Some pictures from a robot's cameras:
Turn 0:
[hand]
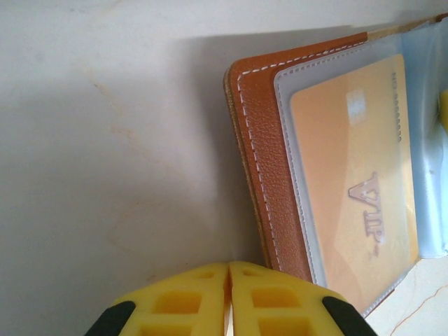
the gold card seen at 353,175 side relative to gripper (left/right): right
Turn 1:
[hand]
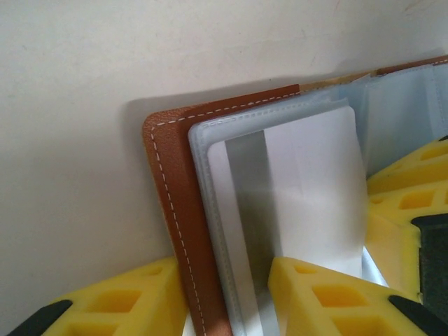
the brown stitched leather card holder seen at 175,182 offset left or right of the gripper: 0.6 inches to the left
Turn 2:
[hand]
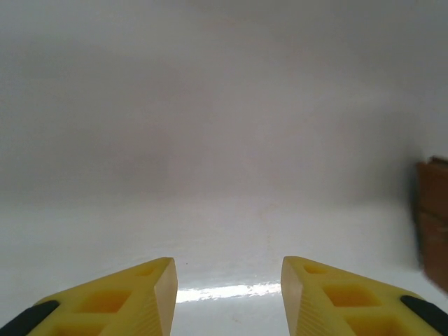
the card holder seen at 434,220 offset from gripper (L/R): 6.3 inches to the right
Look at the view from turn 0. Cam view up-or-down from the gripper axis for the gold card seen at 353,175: up
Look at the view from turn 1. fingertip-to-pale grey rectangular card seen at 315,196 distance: 1.6 inches
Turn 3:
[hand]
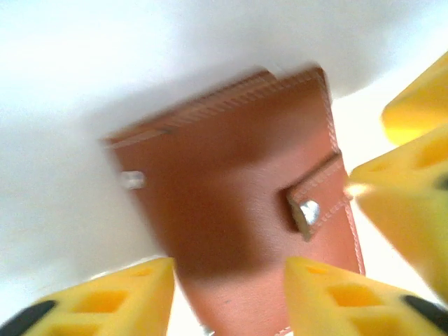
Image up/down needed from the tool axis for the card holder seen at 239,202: up
